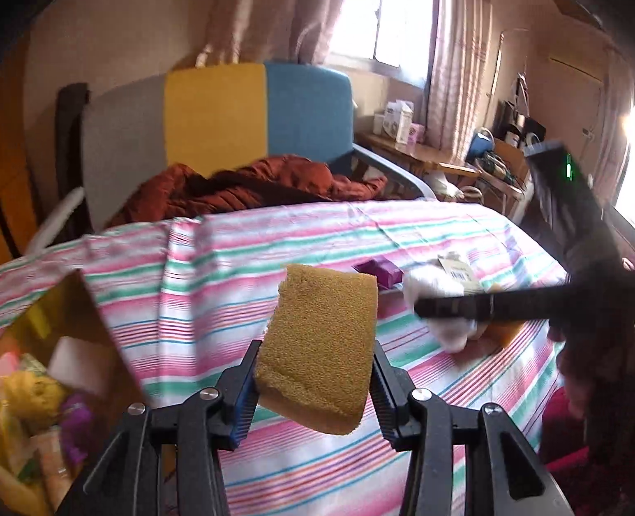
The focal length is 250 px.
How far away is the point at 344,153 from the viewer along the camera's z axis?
3.353 feet

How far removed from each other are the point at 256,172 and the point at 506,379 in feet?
1.991

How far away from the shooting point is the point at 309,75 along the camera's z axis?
83.3 cm

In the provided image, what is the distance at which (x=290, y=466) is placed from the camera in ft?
0.463

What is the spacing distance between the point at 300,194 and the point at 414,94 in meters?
1.349

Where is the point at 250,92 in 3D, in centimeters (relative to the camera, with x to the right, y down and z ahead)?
(-24.2, -62.3, 77.4)

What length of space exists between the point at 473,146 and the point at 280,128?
5.072 feet

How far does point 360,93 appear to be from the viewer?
46.83 inches

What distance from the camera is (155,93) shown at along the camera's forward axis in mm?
635

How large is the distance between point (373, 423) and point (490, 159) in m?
1.989

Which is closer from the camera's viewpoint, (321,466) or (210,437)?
(210,437)

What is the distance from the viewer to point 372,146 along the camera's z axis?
1.175m

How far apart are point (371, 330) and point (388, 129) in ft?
4.621

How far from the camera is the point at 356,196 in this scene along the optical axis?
1.857ft

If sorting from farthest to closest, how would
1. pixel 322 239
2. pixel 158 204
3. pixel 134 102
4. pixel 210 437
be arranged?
pixel 134 102 > pixel 158 204 > pixel 322 239 > pixel 210 437

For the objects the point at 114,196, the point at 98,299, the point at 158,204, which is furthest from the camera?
the point at 114,196

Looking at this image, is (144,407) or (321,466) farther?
(321,466)

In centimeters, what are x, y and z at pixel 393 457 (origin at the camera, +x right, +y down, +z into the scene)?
(6.3, 15.9, 15.1)

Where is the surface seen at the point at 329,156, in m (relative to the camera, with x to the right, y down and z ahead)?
(0.050, -0.423, 0.999)

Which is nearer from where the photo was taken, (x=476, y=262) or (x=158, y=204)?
(x=476, y=262)

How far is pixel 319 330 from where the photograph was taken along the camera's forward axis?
0.328 feet

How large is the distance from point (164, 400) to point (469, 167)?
151.7 centimetres

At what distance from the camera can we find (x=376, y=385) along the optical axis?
0.277ft
